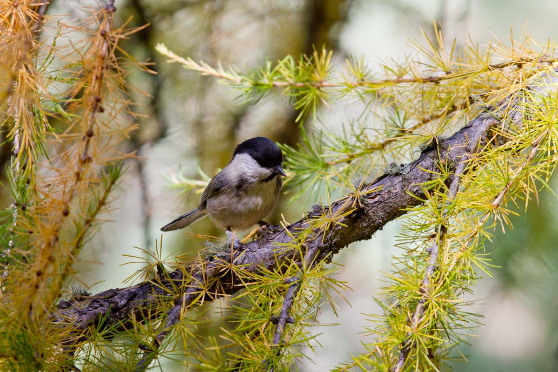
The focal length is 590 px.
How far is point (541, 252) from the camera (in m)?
0.383
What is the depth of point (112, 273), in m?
0.466
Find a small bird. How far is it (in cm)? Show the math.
Location: (240, 189)
Opposite edges: (162, 230), (280, 151)
Size in the image = √((280 − 162)² + (230 − 151)²) = 142 px
Actual size ≈ 9.3 cm
Distance = focal length × actual size ÷ size in the image = 590 × 9.3 ÷ 142 = 38.6 cm
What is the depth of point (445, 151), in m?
0.291
